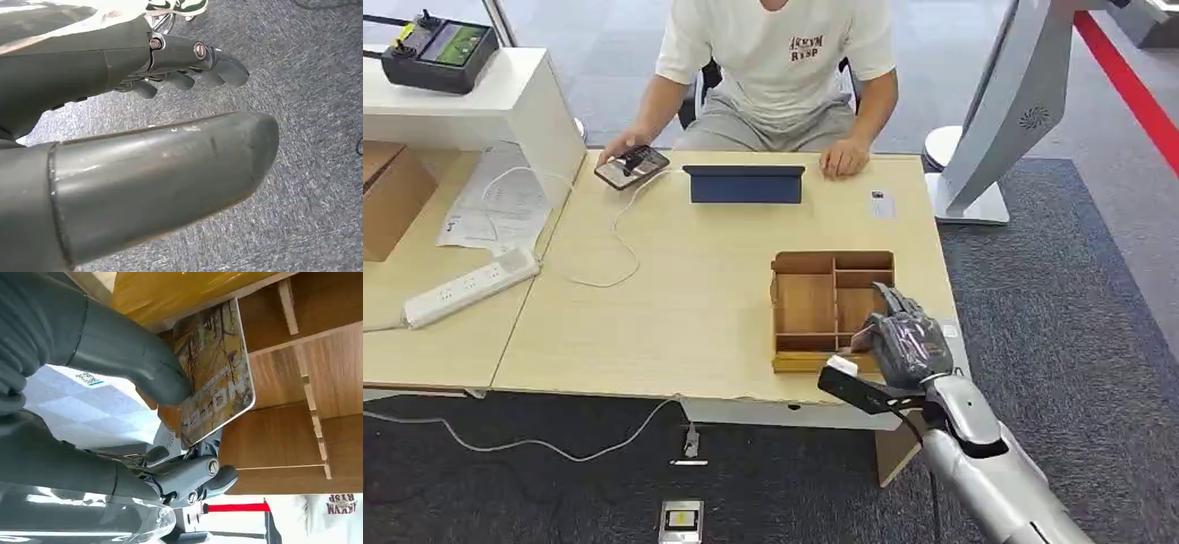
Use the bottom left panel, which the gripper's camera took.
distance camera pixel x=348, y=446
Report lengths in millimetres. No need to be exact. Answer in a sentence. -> The depth of pixel x=348, y=446 is 189 mm.
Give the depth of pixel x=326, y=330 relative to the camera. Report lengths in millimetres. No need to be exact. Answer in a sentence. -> Pixel x=326, y=330 appears at a camera distance of 112 mm.
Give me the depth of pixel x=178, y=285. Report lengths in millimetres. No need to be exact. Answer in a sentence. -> Pixel x=178, y=285 lies at roughly 127 mm from the camera.
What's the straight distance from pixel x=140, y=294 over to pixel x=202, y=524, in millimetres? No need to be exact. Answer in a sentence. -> The vector from pixel x=140, y=294 to pixel x=202, y=524 has a length of 1438 mm.
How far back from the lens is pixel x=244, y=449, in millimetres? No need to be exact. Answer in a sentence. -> The camera depth at pixel x=244, y=449 is 206 mm.
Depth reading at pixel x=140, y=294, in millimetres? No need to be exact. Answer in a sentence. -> Relative to the camera, pixel x=140, y=294 sits at a depth of 143 mm.
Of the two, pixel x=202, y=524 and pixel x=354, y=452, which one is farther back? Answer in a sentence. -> Comparing how far pixel x=202, y=524 and pixel x=354, y=452 are from the camera, the farther is pixel x=202, y=524.
